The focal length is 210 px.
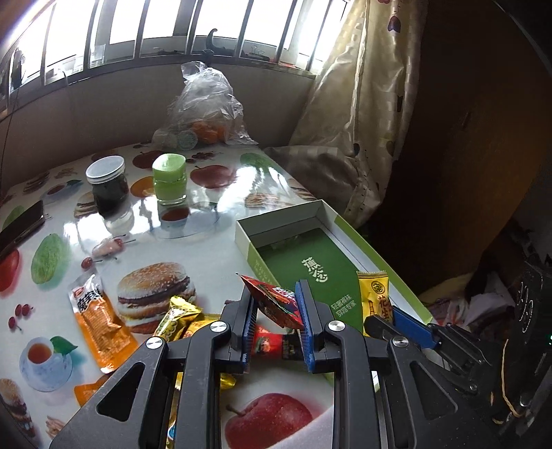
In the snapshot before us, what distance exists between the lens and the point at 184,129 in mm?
400

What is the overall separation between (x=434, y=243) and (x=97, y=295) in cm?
104.9

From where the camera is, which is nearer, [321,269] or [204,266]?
[204,266]

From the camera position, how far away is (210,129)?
42.3 centimetres

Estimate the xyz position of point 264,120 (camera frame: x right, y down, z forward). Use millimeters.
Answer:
(-33, -361, 623)

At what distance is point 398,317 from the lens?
15.0 centimetres

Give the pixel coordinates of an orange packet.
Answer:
(98, 314)

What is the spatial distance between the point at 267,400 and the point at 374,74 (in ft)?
2.54

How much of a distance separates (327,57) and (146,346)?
0.85 metres

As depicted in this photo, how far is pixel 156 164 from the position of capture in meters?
0.26

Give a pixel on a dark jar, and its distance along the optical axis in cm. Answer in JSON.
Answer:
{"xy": [108, 189], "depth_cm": 24.6}

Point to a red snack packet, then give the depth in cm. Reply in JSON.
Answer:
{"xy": [276, 302], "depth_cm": 10.0}

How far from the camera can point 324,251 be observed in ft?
0.97

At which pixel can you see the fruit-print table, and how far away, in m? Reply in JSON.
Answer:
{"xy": [213, 248], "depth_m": 0.259}

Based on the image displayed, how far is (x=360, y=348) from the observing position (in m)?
0.06

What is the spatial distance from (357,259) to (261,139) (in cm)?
53.8

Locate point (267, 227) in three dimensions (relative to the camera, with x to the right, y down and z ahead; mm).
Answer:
(-10, -6, 293)

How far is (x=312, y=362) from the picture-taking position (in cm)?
6.5

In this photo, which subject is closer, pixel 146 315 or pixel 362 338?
pixel 362 338

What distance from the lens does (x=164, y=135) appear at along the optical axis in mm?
389

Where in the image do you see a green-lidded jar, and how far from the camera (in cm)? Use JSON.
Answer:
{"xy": [169, 178], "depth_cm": 26.4}

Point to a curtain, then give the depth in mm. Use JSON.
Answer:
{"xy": [362, 103], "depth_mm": 509}

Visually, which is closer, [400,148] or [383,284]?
[383,284]
